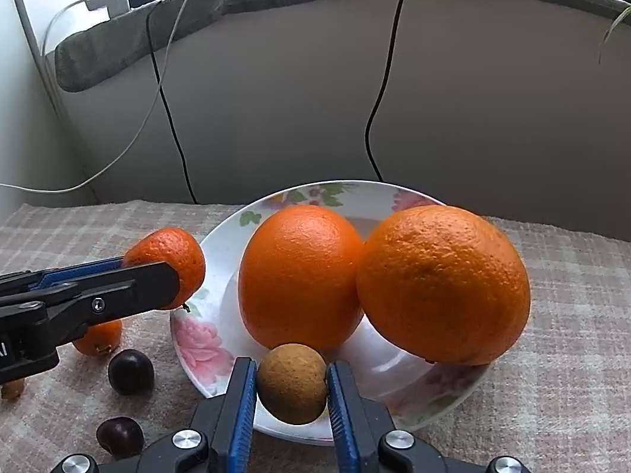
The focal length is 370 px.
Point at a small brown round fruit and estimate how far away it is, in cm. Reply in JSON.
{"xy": [292, 391], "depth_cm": 10.9}
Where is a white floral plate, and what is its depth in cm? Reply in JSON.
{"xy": [418, 391], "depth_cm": 14.5}
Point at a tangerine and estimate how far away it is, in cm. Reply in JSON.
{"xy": [444, 287], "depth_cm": 10.7}
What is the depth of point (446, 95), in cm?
29.9
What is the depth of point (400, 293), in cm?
11.7
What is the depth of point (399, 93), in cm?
31.5
